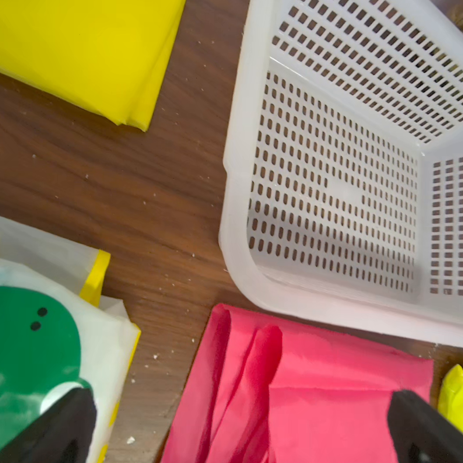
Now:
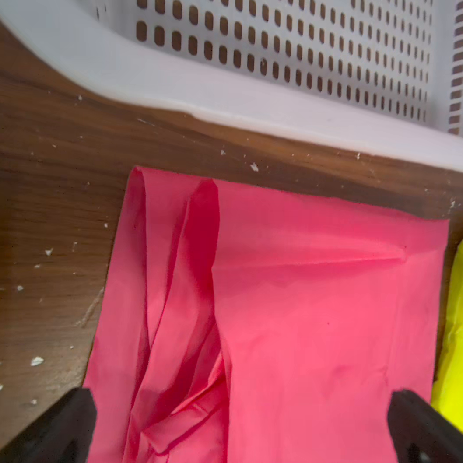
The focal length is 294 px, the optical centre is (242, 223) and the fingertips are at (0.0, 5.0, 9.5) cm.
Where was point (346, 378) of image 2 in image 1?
out of view
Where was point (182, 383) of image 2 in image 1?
out of view
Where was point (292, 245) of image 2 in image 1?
[322, 374]
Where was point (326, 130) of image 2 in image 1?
[355, 320]
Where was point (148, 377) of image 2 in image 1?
out of view
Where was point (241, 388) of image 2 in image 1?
out of view
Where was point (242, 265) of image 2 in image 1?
[288, 385]
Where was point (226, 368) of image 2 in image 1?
out of view
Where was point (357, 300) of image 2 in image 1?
[363, 422]
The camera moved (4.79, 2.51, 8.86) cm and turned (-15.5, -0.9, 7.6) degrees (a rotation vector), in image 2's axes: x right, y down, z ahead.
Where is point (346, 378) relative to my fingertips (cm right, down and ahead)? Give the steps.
Same point in image 1: out of view, so can't triangulate
Depth by eye ≈ 19.8 cm
Right of the camera ≈ 7.0 cm
Down from the camera ≈ 9.7 cm
From the fingertips = (right, down, depth) − fingertips = (7.0, 9.7, 19.8) − (0.0, 5.0, 9.5) = (7.0, 4.7, 10.3) cm
Between the fingers? no
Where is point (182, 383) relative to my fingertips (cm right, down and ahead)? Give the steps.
Same point in image 1: out of view, so can't triangulate
Depth by eye ≈ 16.8 cm
Right of the camera ≈ -3.4 cm
Down from the camera ≈ 8.5 cm
From the fingertips = (right, down, depth) − fingertips = (-3.4, 8.5, 16.8) − (0.0, 5.0, 9.5) = (-3.4, 3.5, 7.3) cm
Between the fingers? no
